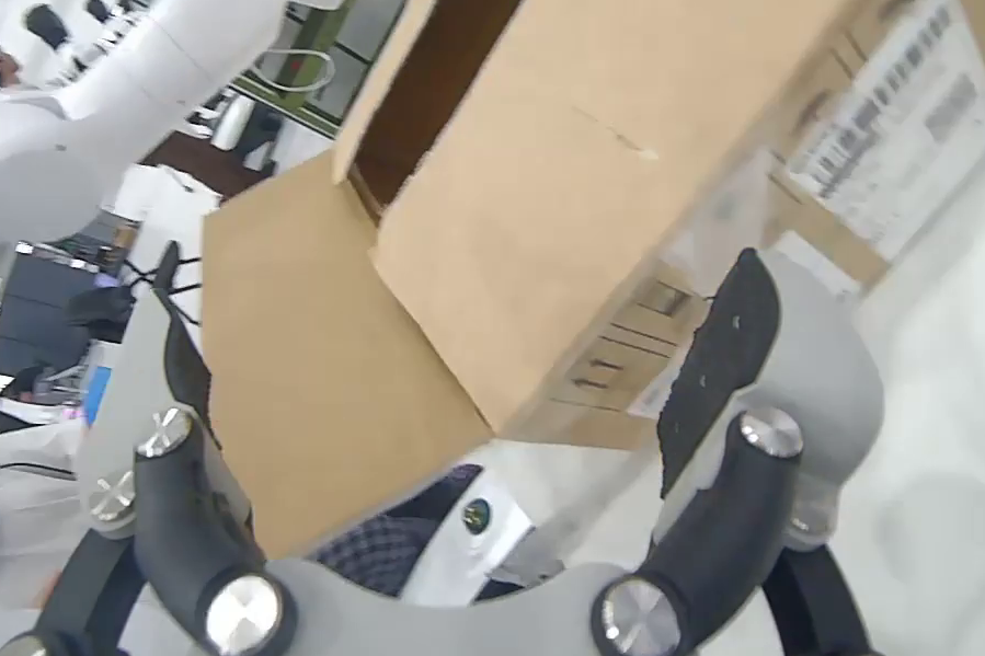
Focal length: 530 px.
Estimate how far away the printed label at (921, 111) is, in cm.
18.4
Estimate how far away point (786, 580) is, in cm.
7.4
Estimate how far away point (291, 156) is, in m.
3.099
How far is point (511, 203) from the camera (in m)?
0.218
